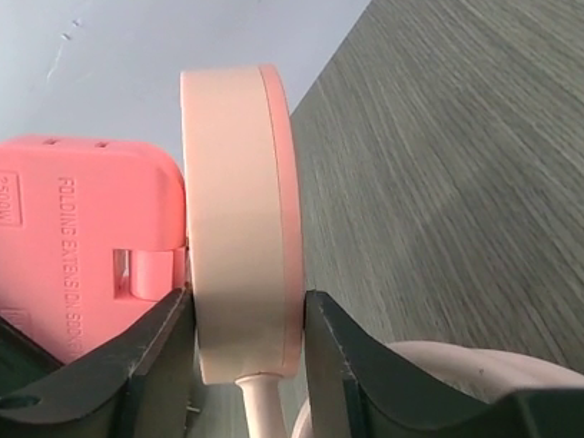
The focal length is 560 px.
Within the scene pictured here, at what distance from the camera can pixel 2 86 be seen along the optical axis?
0.443m

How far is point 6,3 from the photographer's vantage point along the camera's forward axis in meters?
0.405

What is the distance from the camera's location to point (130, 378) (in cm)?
8.0

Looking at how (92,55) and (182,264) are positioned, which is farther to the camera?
(92,55)

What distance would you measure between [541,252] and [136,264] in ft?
0.394

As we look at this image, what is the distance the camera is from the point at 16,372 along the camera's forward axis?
0.139 meters

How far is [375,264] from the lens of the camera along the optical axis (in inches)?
9.76

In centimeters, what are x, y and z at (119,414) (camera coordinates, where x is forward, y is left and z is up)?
(6.7, 2.1, -2.4)

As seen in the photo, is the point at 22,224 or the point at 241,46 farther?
the point at 241,46

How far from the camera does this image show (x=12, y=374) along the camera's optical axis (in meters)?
0.139

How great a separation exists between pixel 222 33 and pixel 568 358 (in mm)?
354

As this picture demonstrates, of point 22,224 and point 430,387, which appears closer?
point 430,387

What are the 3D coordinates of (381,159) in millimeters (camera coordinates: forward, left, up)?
(281, -44, 29)

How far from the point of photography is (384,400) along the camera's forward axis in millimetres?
74

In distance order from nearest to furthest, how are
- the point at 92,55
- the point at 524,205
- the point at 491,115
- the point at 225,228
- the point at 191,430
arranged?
the point at 225,228 < the point at 524,205 < the point at 491,115 < the point at 191,430 < the point at 92,55

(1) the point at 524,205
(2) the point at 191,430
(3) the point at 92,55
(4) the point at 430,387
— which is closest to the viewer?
(4) the point at 430,387

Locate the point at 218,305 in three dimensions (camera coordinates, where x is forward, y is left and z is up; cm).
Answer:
(13.4, 1.8, -2.1)

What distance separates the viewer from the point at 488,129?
21.9 cm

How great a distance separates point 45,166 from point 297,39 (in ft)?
1.104

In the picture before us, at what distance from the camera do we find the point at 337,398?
3.21 inches

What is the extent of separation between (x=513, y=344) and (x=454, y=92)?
0.122 metres

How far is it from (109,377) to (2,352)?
0.073 m

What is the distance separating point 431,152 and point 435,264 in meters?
0.056
